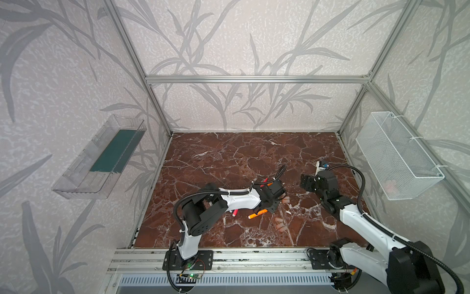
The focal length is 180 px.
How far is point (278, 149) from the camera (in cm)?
115.2
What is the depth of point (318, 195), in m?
0.714
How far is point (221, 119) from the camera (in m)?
1.204
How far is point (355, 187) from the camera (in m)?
0.974
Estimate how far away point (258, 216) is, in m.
0.873
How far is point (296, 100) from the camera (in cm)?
110.3
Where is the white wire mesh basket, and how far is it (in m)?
(398, 172), 0.785 m
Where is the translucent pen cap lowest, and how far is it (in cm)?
(280, 226), 83.9 cm
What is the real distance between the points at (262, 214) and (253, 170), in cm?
25.6
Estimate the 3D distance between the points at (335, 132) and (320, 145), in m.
0.195
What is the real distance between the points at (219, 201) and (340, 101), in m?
0.992
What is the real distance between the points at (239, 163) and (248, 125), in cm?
30.1
